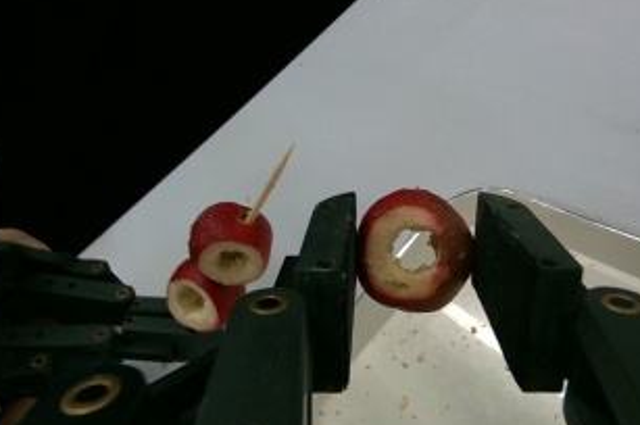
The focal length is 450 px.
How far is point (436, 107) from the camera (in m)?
0.317
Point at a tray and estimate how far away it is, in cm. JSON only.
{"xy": [434, 396], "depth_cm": 18.3}
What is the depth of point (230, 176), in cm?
40.3
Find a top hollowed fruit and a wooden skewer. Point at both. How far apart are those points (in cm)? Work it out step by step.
Top hollowed fruit: at (232, 242), depth ≈ 15.7 cm
Wooden skewer: at (253, 215), depth ≈ 16.3 cm
Gap in the image plane ≈ 1.1 cm
Depth gap = 16.3 − 15.7 = 0.6 cm
Straight-line distance = √(gap in the image plane² + depth gap²) = √(1.1² + 0.6²) = 1.3 cm
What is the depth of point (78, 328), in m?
0.189
